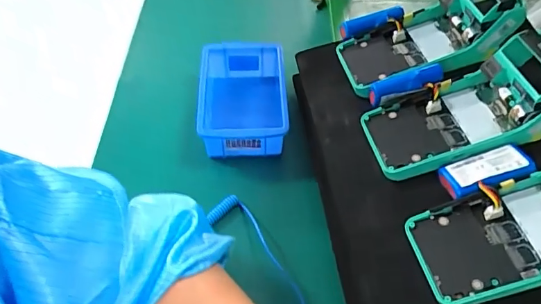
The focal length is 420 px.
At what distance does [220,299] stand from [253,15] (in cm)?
47.3

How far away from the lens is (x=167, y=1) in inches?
26.00

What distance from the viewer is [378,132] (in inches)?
16.24

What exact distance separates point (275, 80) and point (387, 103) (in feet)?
0.609

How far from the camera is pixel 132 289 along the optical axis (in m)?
0.285

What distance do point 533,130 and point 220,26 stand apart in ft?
1.567

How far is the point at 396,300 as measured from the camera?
336 millimetres

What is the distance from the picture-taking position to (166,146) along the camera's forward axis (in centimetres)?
92.8

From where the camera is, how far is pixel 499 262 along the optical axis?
31.2 cm

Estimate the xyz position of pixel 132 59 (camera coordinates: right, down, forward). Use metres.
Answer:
(-0.262, -0.176, 0.809)

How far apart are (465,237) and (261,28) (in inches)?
18.55

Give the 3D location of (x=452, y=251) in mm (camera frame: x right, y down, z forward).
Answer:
(139, 76, 324)

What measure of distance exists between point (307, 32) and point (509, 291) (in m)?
0.486

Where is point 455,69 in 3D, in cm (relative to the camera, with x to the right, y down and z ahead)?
(18.7, -8.4, 42.9)

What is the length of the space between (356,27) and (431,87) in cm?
11.3

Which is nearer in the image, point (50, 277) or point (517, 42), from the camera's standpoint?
point (50, 277)

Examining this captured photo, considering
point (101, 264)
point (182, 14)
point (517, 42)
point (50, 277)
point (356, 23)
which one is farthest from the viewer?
point (182, 14)

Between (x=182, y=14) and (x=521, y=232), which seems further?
(x=182, y=14)

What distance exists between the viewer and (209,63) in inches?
20.80

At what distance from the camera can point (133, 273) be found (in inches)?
11.47

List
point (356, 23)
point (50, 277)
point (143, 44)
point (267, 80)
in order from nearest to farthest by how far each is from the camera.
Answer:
point (50, 277) < point (356, 23) < point (267, 80) < point (143, 44)

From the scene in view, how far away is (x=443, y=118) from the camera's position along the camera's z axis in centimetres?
39.3

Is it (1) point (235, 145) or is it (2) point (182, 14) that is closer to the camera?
(1) point (235, 145)
